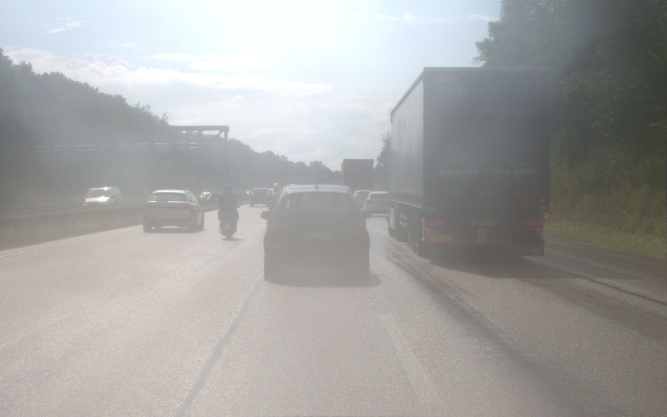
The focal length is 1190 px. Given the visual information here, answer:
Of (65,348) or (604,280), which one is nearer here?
(65,348)

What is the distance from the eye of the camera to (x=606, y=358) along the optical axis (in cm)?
1087

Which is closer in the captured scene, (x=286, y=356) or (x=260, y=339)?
(x=286, y=356)

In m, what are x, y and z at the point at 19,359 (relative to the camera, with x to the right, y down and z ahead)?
(-2.79, 1.38, 10.67)

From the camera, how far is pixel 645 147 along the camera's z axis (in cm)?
5230

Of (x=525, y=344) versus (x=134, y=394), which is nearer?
(x=134, y=394)

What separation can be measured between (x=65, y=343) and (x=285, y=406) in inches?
147

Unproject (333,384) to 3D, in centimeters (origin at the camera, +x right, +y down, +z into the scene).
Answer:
(2, 142, 943)

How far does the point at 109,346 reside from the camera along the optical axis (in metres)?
11.4

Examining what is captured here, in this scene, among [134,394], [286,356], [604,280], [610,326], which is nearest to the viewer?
[134,394]

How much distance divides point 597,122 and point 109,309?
53426mm

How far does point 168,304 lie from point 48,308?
1.52 m

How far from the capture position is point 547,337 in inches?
482

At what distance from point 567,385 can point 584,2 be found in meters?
49.2

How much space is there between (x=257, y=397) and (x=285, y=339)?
3.36 m

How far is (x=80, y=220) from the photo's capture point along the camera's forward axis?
42462 mm

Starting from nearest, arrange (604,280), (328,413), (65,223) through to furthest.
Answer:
(328,413) < (604,280) < (65,223)

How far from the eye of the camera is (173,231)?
4108 cm

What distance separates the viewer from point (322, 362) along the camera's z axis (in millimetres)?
10570

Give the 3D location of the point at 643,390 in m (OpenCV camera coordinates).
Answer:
(2.42, 1.43, 9.25)

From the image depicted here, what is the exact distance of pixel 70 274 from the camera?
21.1m

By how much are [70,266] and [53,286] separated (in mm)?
4575

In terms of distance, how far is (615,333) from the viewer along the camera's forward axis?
41.8 ft
